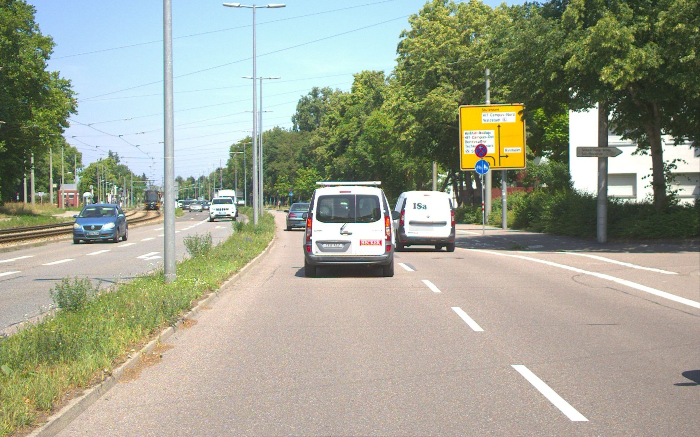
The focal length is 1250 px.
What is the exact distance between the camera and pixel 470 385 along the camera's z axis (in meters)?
10.3

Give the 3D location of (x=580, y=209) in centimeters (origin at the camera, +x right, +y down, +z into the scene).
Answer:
(900, -17, 4818)

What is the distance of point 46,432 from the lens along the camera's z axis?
7.65 meters

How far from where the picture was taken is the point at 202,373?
10837mm

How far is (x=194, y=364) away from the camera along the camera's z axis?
1145 cm

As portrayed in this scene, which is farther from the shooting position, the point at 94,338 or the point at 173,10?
the point at 173,10

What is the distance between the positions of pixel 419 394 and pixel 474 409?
886 mm

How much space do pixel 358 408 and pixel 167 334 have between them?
14.3 ft

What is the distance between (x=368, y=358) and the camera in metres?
11.9

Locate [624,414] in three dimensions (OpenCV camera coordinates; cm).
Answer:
(197, 142, 889)

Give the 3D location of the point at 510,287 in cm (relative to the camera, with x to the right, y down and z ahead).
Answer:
(278, 124, 2132)

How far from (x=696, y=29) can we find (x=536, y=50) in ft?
16.1

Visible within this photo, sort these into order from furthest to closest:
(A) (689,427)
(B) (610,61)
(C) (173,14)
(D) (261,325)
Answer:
(B) (610,61), (C) (173,14), (D) (261,325), (A) (689,427)

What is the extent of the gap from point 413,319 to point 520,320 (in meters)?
1.34

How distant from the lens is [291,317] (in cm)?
1582

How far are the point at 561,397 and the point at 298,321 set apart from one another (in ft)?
20.0

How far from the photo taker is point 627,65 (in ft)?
118

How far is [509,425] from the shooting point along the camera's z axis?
8.50 m

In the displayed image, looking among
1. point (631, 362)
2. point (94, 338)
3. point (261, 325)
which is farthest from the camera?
point (261, 325)

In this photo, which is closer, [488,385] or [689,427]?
[689,427]

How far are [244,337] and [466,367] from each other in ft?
10.2

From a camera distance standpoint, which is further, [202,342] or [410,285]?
[410,285]

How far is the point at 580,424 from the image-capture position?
8.51 meters
